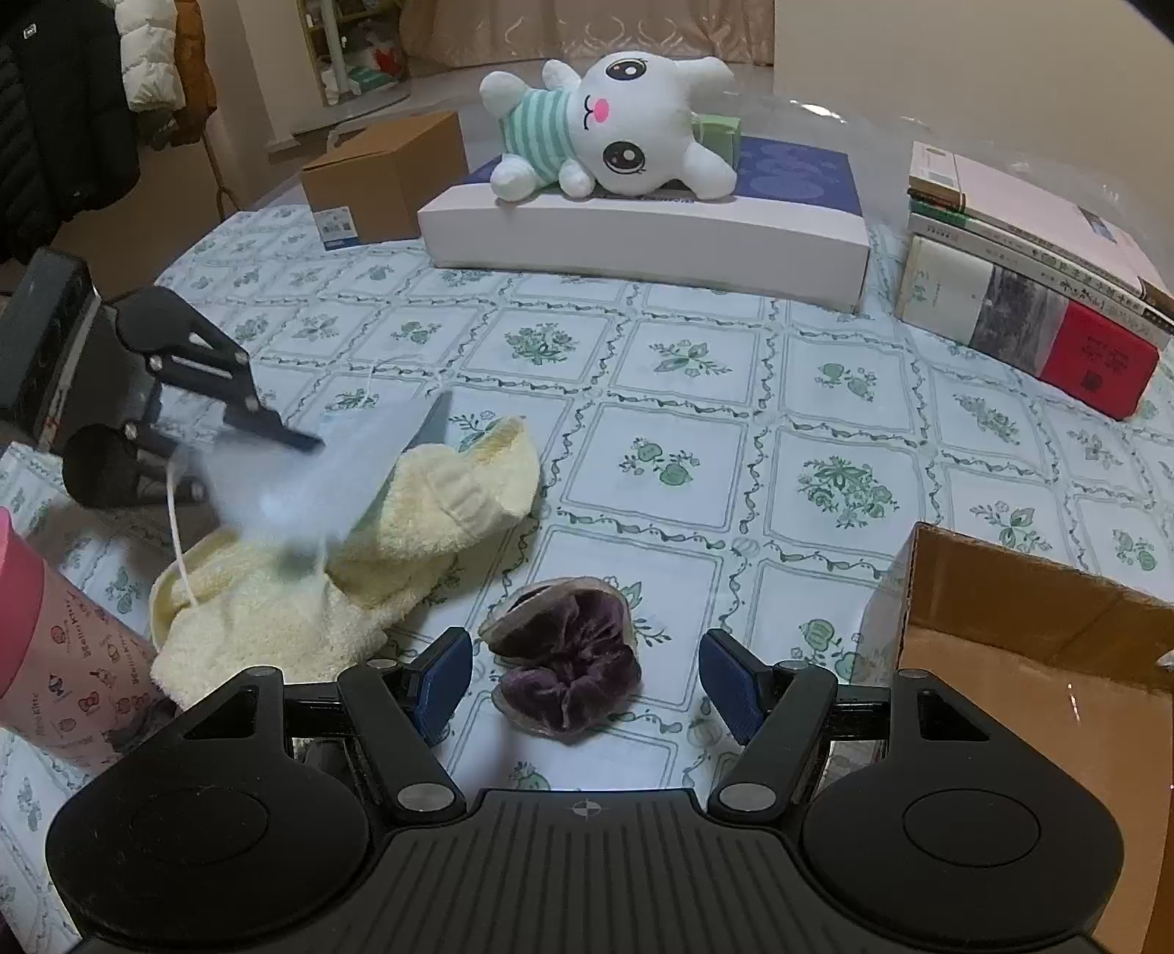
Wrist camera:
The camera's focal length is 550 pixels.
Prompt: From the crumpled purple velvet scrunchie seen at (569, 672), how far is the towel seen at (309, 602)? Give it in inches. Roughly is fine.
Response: 4 in.

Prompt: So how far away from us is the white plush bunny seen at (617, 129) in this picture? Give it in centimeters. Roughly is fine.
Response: 32 cm.

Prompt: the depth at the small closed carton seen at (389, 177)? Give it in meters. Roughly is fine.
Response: 0.44 m.

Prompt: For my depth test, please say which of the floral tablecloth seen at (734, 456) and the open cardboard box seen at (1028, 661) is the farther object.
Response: The floral tablecloth.

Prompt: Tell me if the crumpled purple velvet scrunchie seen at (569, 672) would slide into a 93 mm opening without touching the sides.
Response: Yes.

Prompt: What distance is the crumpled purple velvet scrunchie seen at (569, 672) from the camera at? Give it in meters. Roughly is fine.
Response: 0.19 m.

